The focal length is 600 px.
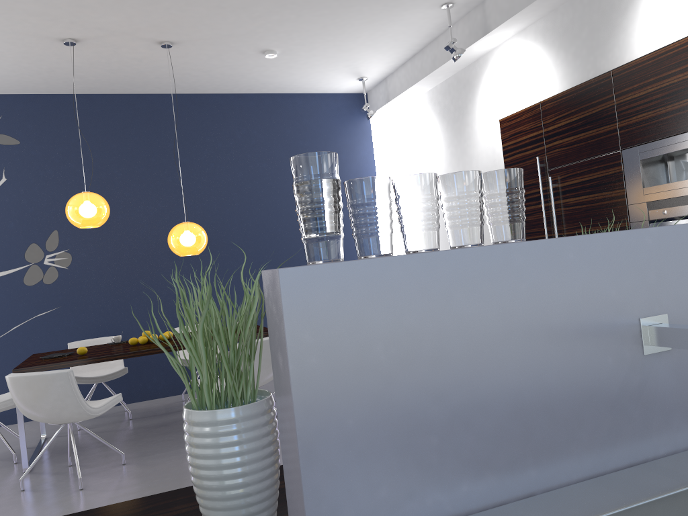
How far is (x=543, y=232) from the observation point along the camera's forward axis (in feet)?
17.3

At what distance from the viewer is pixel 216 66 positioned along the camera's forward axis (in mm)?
6249

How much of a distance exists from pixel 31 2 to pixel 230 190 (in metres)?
3.09

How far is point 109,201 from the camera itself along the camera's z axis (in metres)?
6.69

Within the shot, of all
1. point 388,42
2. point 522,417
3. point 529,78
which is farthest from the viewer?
point 388,42

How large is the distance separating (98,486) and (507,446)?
3.81 metres

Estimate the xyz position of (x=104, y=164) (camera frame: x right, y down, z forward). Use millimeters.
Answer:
(-2691, -1045, 6693)

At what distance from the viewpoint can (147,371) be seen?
6750 millimetres

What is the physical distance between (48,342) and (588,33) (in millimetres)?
6004

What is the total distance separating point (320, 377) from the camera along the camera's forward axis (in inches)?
31.9

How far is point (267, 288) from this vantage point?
0.86 m

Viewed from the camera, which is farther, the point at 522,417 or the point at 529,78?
the point at 529,78

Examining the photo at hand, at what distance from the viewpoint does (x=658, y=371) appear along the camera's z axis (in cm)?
102

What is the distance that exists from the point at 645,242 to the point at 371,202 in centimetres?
51

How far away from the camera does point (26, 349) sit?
6.33 metres

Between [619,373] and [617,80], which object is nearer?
[619,373]

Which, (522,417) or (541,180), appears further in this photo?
(541,180)

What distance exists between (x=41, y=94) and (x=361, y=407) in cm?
687

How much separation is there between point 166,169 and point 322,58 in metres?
2.21

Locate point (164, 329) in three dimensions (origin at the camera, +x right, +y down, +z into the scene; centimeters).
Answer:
(-206, 82, 684)

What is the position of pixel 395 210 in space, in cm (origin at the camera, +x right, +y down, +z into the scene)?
(70, -65, 813)

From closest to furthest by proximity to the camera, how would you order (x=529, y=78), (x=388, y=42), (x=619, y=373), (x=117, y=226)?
1. (x=619, y=373)
2. (x=529, y=78)
3. (x=388, y=42)
4. (x=117, y=226)

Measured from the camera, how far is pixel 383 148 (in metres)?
8.26
